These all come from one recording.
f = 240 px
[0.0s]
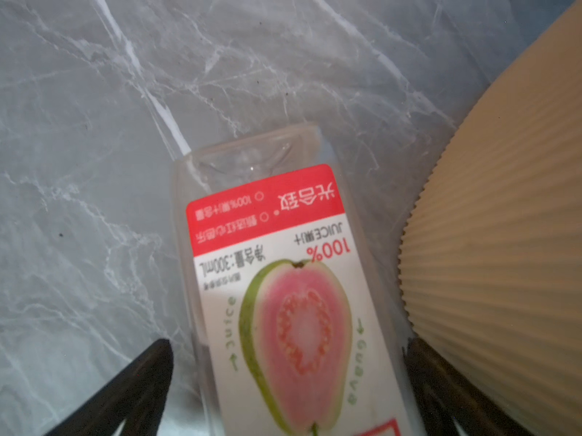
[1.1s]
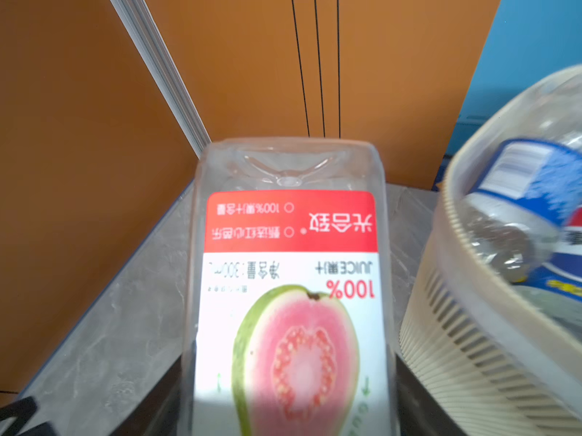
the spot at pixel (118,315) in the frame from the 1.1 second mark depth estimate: 481mm
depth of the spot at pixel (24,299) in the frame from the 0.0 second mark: 113mm
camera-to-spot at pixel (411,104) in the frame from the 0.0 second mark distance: 144mm
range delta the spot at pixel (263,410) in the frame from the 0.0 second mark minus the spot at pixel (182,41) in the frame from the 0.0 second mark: -73mm
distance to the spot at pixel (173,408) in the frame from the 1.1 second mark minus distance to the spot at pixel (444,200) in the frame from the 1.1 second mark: -81mm
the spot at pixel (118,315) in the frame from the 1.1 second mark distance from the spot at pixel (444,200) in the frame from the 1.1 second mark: 576mm
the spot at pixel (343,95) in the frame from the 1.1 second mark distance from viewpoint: 461mm
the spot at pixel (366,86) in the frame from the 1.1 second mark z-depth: 432mm
